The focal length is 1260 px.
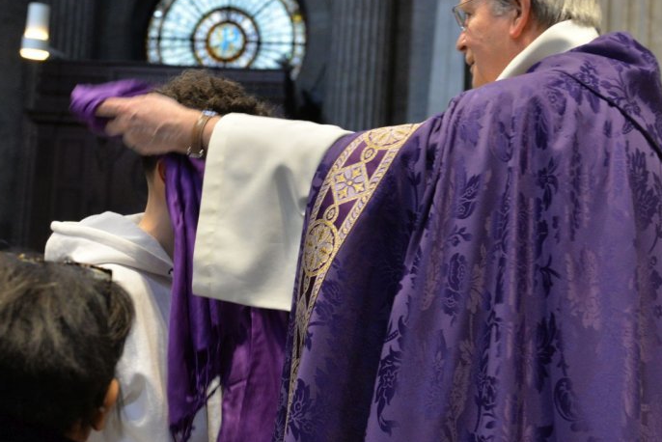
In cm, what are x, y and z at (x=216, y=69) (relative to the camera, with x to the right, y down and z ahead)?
(-134, -179, 1477)

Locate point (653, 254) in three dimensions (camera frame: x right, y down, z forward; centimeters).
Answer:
(50, 5, 194)

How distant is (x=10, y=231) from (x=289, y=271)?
51.5 feet

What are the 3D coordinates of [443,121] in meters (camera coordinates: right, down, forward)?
(0.18, -0.16, 1.99)

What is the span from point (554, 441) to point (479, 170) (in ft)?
1.37

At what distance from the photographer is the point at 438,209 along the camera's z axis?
1918 millimetres

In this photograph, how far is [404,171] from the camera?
2.01 m

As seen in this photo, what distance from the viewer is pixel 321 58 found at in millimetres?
17090

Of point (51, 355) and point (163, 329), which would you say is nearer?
point (51, 355)

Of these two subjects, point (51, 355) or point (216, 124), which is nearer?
point (51, 355)

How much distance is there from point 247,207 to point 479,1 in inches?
21.0

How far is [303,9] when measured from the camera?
57.6 feet

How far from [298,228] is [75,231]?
1.42 feet

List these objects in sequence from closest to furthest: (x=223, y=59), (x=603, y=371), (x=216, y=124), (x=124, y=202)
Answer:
1. (x=603, y=371)
2. (x=216, y=124)
3. (x=124, y=202)
4. (x=223, y=59)

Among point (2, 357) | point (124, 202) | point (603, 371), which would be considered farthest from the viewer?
point (124, 202)

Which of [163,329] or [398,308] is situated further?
[163,329]

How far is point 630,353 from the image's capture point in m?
1.81

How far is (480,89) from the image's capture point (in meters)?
2.02

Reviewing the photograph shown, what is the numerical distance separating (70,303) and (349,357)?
58cm

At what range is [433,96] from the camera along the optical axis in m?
11.8

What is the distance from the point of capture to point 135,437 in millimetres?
2135

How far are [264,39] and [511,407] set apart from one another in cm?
1631

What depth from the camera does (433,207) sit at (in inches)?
75.7
